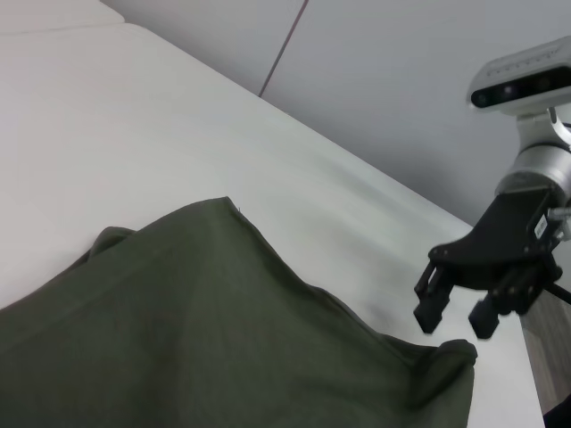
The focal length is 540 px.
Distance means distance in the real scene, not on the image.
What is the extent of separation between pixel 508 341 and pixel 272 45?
1.611ft

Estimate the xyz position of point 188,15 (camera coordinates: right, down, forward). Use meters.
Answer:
(-0.130, -0.289, 0.778)

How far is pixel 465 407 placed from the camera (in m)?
0.344

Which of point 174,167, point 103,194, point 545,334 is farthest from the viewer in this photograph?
point 545,334

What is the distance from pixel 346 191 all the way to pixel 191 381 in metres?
0.410

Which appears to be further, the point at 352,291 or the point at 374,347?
the point at 352,291

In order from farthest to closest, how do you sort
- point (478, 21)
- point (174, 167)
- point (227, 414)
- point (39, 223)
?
point (478, 21) > point (174, 167) > point (39, 223) > point (227, 414)

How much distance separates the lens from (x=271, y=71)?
0.776 metres

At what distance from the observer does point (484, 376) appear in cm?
44.6

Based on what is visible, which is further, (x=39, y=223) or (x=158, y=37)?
(x=158, y=37)

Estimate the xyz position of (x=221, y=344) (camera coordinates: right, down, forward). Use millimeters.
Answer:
(-30, 65, 280)

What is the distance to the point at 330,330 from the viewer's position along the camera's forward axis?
0.351 m

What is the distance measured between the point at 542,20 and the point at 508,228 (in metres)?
0.395

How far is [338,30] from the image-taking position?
2.405ft

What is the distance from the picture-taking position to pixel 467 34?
2.258 ft

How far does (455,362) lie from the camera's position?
1.204ft

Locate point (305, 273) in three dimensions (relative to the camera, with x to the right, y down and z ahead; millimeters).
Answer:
(21, 45, 441)

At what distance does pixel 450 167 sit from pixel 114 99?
0.459 m

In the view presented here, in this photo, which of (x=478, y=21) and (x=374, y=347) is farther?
(x=478, y=21)

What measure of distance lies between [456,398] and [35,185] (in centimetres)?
30.8

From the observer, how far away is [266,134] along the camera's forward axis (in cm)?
65.5

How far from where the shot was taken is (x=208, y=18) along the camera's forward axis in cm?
77.2

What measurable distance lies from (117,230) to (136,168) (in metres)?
0.122
